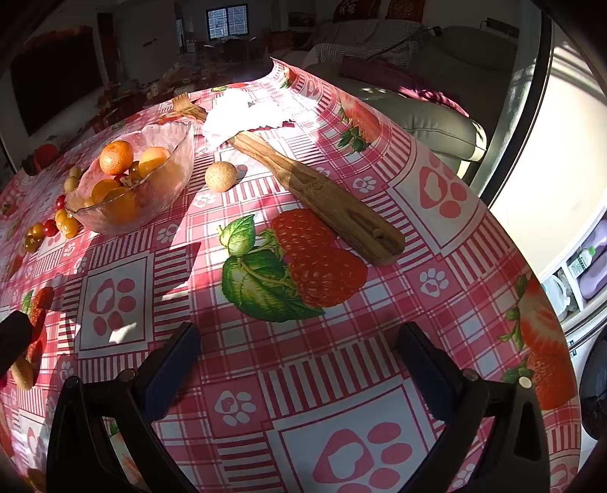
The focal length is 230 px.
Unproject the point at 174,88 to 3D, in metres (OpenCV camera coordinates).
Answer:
(-0.876, -1.210, 1.153)

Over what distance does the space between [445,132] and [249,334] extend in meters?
0.64

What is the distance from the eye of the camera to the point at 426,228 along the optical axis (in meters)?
0.14

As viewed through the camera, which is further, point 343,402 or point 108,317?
point 108,317

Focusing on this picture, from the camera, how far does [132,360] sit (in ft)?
0.33

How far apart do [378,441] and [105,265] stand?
0.21m

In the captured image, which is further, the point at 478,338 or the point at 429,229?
the point at 429,229

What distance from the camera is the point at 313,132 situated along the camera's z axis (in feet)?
0.76

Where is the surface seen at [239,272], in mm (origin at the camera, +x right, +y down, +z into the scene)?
(-34, 8, 135)

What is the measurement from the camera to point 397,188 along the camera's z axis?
0.528 feet

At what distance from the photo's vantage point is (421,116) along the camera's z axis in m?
0.44

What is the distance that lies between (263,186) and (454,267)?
153mm

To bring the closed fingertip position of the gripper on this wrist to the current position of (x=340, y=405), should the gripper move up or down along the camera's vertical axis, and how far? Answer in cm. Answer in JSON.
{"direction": "down", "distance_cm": 3.2}

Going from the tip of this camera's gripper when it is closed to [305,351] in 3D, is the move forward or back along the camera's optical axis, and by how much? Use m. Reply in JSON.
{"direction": "back", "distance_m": 0.020}

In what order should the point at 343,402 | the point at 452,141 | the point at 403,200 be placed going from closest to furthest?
the point at 343,402
the point at 403,200
the point at 452,141

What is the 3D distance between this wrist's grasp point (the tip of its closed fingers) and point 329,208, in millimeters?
76

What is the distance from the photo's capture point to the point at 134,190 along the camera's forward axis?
11.7 centimetres

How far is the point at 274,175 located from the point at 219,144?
3.55 inches

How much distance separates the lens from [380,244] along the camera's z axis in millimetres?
135

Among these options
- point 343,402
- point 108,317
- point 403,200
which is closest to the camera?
point 343,402

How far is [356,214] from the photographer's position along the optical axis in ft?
0.49

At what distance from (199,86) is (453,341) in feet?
6.06

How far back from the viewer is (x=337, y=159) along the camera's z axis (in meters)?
0.20

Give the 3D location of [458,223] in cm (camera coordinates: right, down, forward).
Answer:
(10.2, -2.2, 12.1)

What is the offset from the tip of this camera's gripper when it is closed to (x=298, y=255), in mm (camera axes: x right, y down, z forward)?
(-1, -39, 13)

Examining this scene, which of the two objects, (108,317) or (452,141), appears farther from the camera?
(452,141)

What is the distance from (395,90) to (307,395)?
0.94 meters
